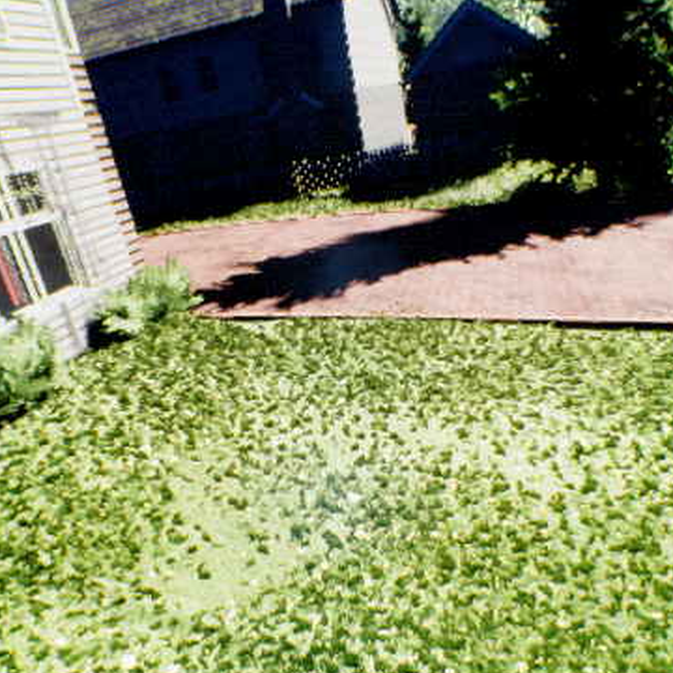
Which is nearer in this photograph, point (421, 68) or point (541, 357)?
point (541, 357)

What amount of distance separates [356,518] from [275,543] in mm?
769

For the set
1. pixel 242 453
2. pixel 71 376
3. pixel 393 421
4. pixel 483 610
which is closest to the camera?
pixel 483 610

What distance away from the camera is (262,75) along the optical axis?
27115 mm

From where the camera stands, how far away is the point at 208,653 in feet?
13.6

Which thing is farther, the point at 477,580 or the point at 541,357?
the point at 541,357

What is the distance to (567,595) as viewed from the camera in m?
4.44

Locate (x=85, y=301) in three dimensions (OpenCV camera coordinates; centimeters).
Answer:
(-405, -53, 969)

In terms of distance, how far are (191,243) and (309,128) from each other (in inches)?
388

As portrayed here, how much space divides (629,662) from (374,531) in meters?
2.22

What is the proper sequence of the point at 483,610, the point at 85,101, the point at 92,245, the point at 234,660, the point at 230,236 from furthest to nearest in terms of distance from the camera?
the point at 230,236
the point at 85,101
the point at 92,245
the point at 483,610
the point at 234,660

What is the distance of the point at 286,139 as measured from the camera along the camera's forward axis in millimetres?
26788

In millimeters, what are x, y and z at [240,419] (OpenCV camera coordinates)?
(-1185, 1039, 7323)

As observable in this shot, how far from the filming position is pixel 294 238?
1773 cm

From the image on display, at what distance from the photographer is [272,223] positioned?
20.8 metres

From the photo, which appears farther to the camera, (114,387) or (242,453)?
(114,387)

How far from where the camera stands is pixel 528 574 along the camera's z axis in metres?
4.68

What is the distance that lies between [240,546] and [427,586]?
1677 millimetres

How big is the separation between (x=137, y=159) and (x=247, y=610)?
2890 cm

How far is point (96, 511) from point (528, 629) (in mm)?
3860

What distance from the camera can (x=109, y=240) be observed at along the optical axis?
408 inches

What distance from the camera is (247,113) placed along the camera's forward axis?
1081 inches

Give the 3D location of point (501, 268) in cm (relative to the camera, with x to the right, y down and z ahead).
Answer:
(358, -144, 1303)
